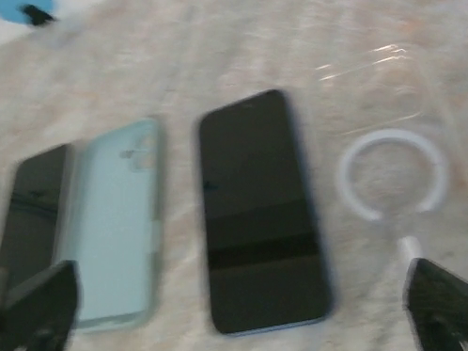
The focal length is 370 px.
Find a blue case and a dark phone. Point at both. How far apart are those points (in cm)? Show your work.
Blue case: pixel (116, 226), depth ≈ 26.2 cm
Dark phone: pixel (261, 212), depth ≈ 21.3 cm
Difference in the image plane ≈ 10.2 cm
Depth difference = 26.2 − 21.3 = 4.9 cm
Straight-line distance = √(difference in the image plane² + depth difference²) = √(10.2² + 4.9²) = 11.3 cm
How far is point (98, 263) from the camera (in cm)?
25.3
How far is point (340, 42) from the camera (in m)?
0.26
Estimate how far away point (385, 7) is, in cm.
26.2
